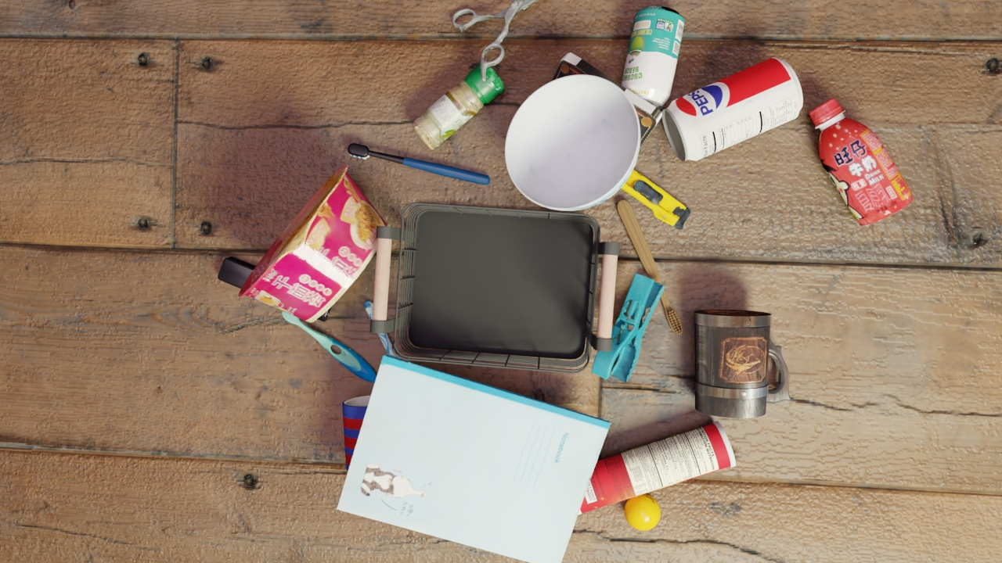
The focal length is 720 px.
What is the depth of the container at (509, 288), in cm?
76.8
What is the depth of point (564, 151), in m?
0.728
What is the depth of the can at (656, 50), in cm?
78.6
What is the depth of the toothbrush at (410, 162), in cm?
82.6
